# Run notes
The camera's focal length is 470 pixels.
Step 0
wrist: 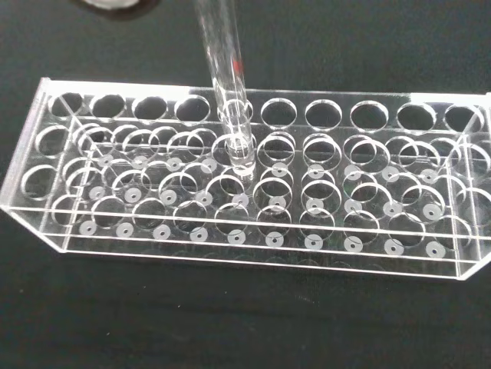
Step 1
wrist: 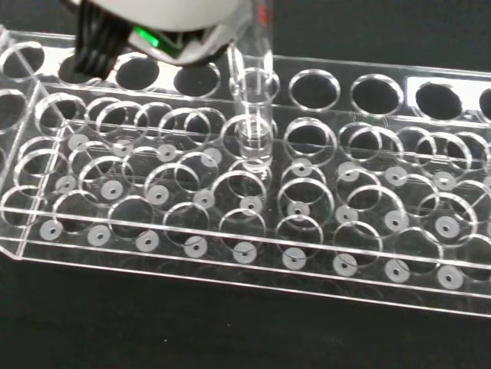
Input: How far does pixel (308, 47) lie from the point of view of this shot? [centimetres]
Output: 28.7 cm.
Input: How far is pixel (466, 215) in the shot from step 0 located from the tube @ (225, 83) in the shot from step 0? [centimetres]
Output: 15.2 cm.
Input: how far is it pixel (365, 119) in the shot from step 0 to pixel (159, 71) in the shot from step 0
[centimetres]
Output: 16.0 cm.
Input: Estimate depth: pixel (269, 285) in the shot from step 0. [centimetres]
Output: 28.2 cm.
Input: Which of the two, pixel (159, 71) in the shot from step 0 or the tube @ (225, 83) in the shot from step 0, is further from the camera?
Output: Pixel (159, 71) in the shot from step 0.
